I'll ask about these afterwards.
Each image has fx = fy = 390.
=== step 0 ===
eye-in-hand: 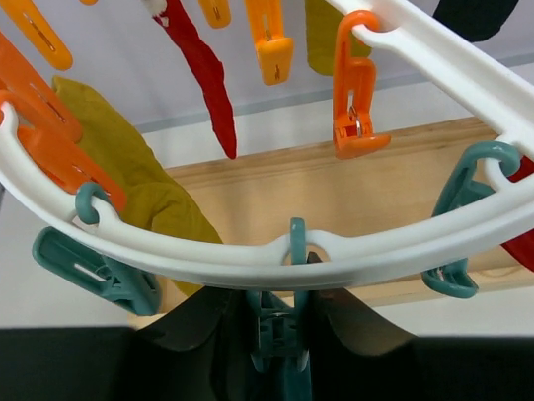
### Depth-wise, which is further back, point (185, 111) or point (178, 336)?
Point (185, 111).

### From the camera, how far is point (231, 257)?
10.0 cm.

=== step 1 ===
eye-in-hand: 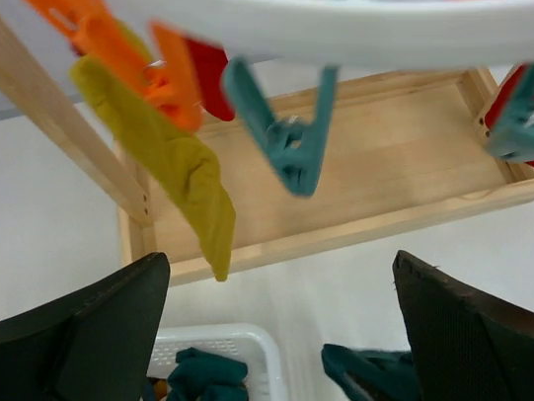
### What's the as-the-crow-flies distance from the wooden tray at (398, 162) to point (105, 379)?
54.0 cm.

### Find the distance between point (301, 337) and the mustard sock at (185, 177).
30.1 cm.

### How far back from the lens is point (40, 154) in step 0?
13.6 cm.

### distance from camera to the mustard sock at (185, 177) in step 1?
27.6 cm.

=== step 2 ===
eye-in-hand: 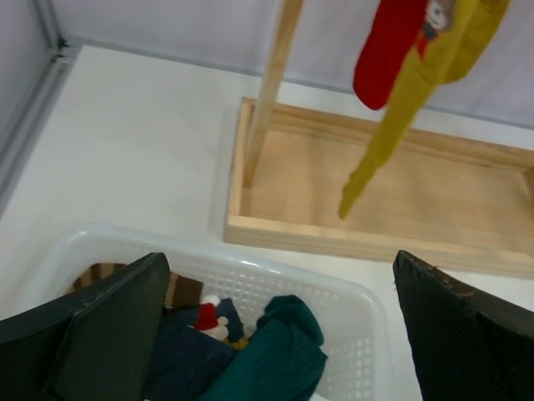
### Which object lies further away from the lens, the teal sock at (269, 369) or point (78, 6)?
Point (78, 6).

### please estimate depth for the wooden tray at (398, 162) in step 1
57.3 cm.

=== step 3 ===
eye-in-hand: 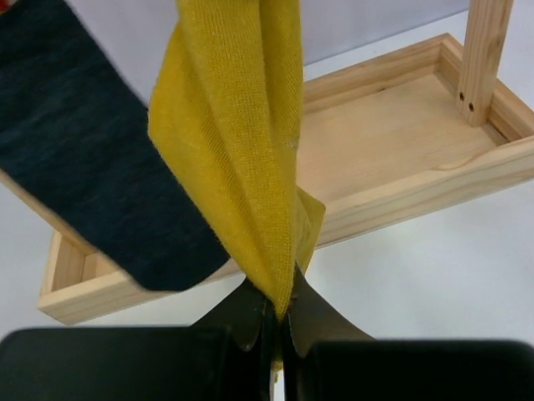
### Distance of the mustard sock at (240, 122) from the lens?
9.8 cm.

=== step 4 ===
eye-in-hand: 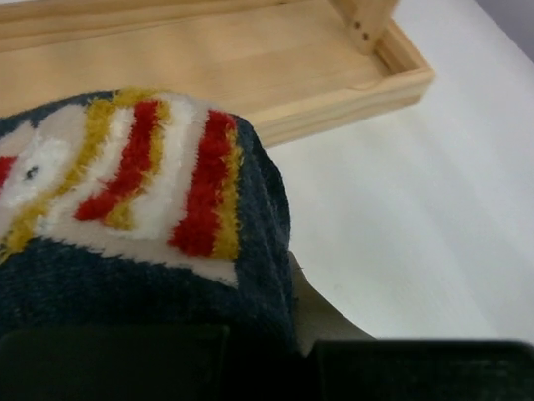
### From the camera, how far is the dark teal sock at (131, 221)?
7.0 cm.

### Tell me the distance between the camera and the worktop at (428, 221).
43.2 cm.

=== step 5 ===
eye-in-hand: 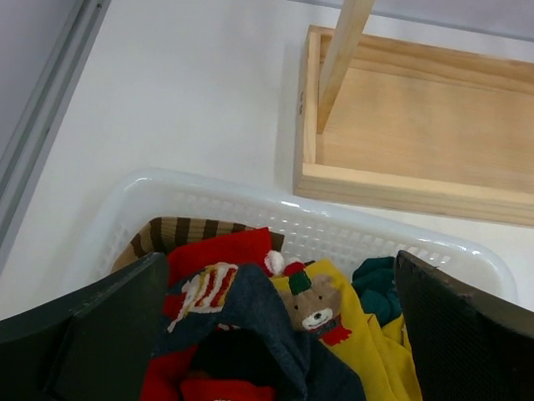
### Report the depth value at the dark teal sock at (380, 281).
34.0 cm.

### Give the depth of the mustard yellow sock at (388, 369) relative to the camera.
27.4 cm.

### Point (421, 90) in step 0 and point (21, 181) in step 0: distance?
64.8 cm.

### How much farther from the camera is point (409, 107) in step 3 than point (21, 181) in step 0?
39.8 cm.

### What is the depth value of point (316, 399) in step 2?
40.5 cm.

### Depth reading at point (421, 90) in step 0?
64.4 cm.

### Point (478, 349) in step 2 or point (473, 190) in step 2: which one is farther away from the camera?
Point (473, 190) in step 2.

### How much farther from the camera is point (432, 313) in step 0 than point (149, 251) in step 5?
13.4 cm.

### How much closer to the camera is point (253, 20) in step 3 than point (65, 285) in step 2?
28.3 cm.

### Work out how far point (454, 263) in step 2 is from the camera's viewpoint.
55.2 cm.

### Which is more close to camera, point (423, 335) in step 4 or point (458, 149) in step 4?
Point (423, 335) in step 4.

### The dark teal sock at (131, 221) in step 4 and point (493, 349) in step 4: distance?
5.9 cm.

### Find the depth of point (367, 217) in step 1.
49.0 cm.

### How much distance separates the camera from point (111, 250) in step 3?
21.1 cm.

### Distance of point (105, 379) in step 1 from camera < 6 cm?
No.

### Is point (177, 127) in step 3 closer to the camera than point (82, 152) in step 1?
Yes.

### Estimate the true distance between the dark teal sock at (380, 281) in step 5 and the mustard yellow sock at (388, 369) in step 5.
8.4 cm.

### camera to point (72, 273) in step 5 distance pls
27.7 cm.

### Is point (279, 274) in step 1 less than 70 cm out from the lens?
Yes.

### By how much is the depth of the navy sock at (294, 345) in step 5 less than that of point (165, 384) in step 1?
16.2 cm.

